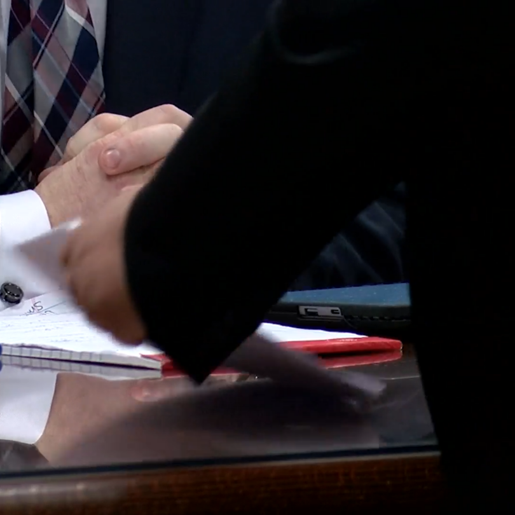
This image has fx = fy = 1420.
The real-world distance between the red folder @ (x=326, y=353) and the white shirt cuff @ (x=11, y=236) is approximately 36.2 cm.
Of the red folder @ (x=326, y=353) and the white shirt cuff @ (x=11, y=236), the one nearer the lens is the red folder.
